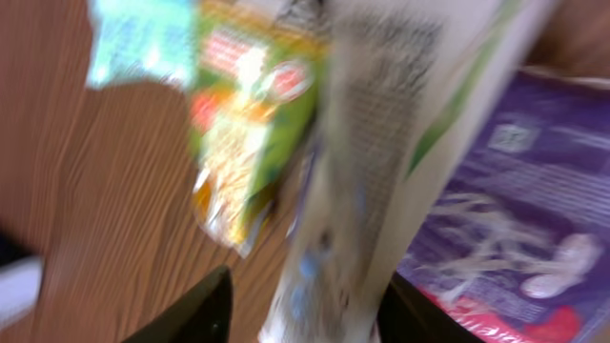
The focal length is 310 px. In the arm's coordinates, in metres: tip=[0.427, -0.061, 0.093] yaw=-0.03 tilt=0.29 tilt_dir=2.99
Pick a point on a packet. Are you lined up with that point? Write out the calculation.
Packet: at (507, 258)
Going straight down, the gripper lands at: (350, 168)
Offset right in the image ≈ 0.068 m
Offset up in the image ≈ -0.005 m
Image right, in the arm's axes = (cos(yaw), sin(yaw)) = (cos(-0.03), sin(-0.03)) = (1.000, -0.030)
Image up, in the arm's axes = (-sin(yaw), cos(yaw)) = (0.030, 1.000)
Move = offset right * image right + offset up * image up = 0.068 * (1.000, -0.030) + (-0.005) * (0.030, 1.000) = (0.068, -0.007) m
New position = tip + move = (0.427, -0.061) + (0.068, -0.007) = (0.495, -0.068) m
Distance to move = sqrt(0.068^2 + (-0.007)^2) = 0.068 m
Lined up (within 0.02 m)? 0.068 >= 0.02, so no
